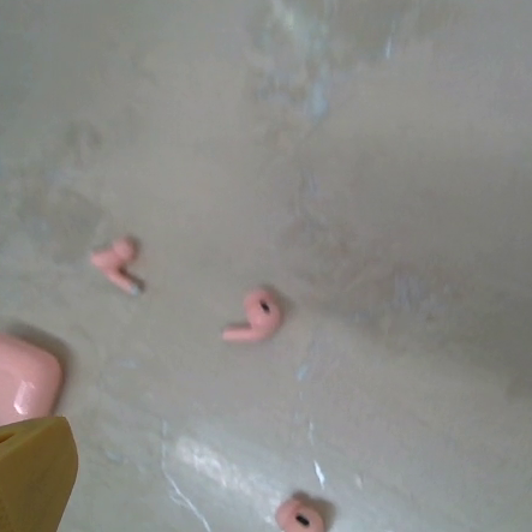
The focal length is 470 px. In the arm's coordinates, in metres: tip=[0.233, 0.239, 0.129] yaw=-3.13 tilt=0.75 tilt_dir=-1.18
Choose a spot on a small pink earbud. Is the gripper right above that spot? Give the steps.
Small pink earbud: at (261, 308)
Going straight down, the gripper lands at: (404, 414)
Error right in the picture: about -0.060 m
Error up in the picture: about 0.047 m
Picture right, in the arm's axes = (cos(yaw), sin(yaw)) = (cos(-3.13), sin(-3.13)) = (-1.000, -0.012)
Picture up, in the arm's axes = (-sin(yaw), cos(yaw)) = (0.012, -1.000)
Move = error right * picture right + error up * picture up = -0.060 * (-1.000, -0.012) + 0.047 * (0.012, -1.000) = (0.061, -0.046) m
Goal = tip + move = (0.233, 0.239) + (0.061, -0.046) = (0.294, 0.193) m
Distance to move = sqrt(0.061^2 + (-0.046)^2) = 0.076 m
Lined up (within 0.02 m)? 0.076 >= 0.02, so no
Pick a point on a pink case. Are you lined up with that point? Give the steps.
Pink case: at (11, 383)
Going straight down, the gripper lands at: (404, 414)
Error right in the picture: about -0.202 m
Error up in the picture: about 0.012 m
Picture right, in the arm's axes = (cos(yaw), sin(yaw)) = (cos(-3.13), sin(-3.13)) = (-1.000, -0.012)
Picture up, in the arm's axes = (-sin(yaw), cos(yaw)) = (0.012, -1.000)
Move = error right * picture right + error up * picture up = -0.202 * (-1.000, -0.012) + 0.012 * (0.012, -1.000) = (0.202, -0.010) m
Goal = tip + move = (0.233, 0.239) + (0.202, -0.010) = (0.435, 0.229) m
Distance to move = sqrt(0.202^2 + (-0.010)^2) = 0.202 m
Lined up (within 0.02 m)? 0.202 >= 0.02, so no
